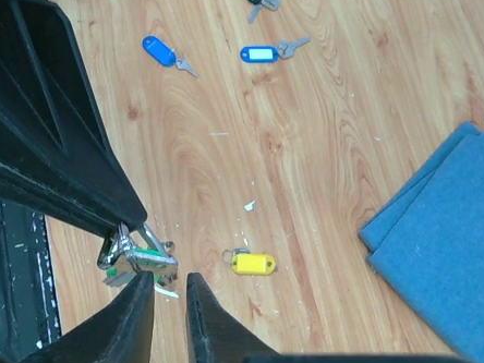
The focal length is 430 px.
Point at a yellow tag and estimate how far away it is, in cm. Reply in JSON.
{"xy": [245, 263], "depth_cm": 46.4}
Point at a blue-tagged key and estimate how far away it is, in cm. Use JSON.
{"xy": [165, 56], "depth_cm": 51.4}
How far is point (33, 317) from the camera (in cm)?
43.3
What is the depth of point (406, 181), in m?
0.52
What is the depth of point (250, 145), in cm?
50.6
